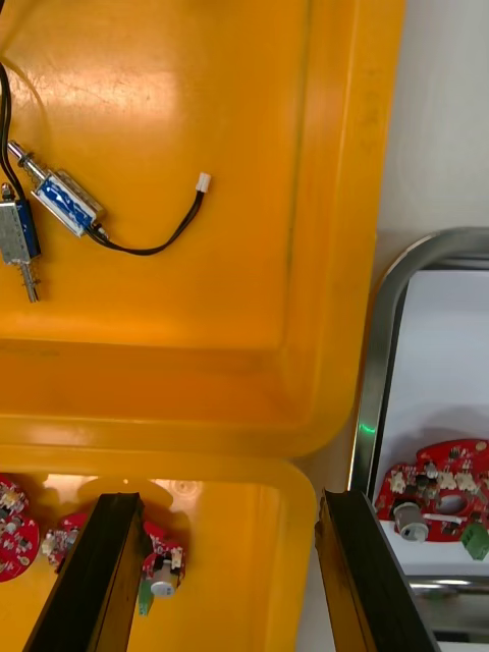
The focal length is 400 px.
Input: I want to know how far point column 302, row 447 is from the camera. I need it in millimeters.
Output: 164 mm, roughly.
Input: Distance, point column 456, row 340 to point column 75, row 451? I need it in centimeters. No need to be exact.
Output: My estimate is 20 cm.
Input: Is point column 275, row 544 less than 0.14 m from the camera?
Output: No
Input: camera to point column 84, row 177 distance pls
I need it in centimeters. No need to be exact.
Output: 19 cm or so.
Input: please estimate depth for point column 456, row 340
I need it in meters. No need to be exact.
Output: That's 0.22 m.
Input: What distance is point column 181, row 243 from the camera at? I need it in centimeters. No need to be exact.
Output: That's 20 cm.
